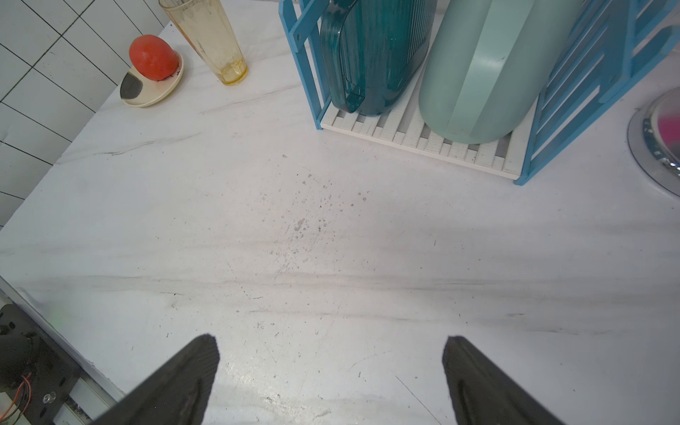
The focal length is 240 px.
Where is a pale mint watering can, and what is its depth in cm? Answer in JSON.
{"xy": [499, 41], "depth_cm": 18.1}
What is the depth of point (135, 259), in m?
0.365
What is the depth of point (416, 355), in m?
0.254
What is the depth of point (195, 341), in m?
0.088
